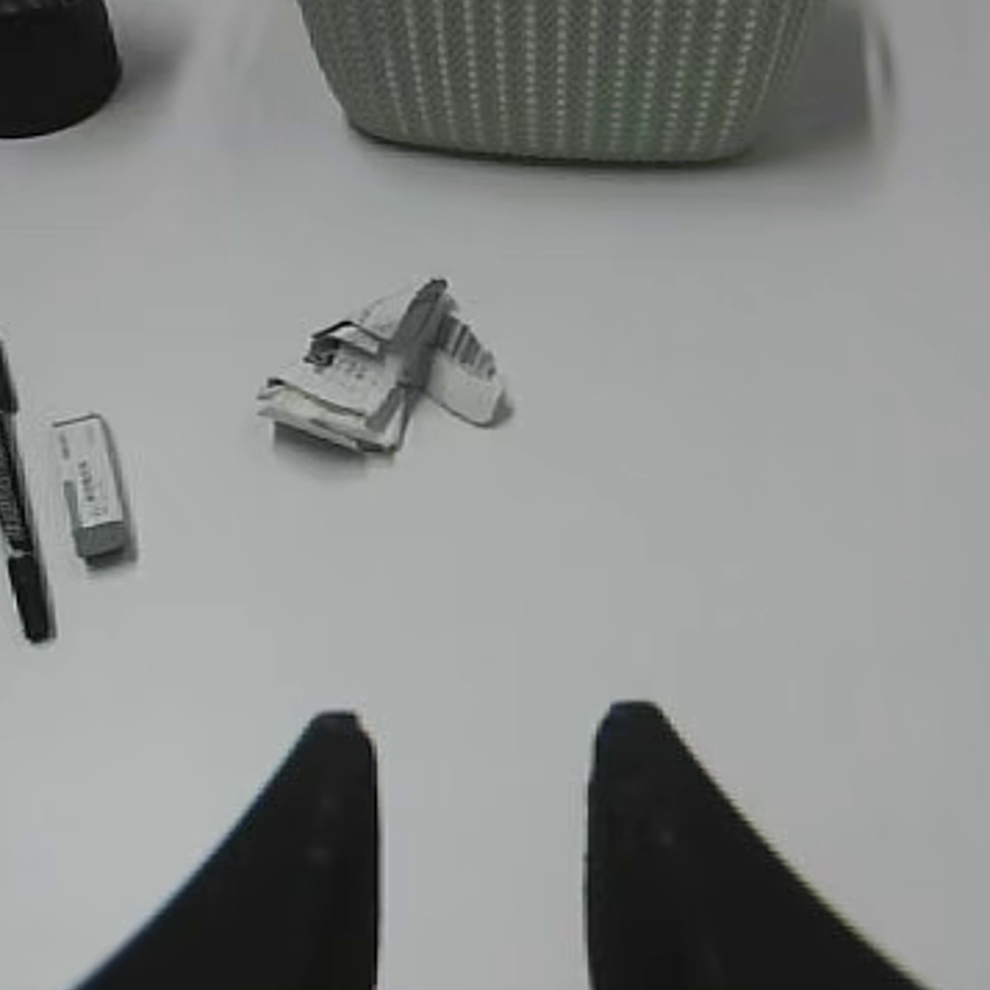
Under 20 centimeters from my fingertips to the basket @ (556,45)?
Nope
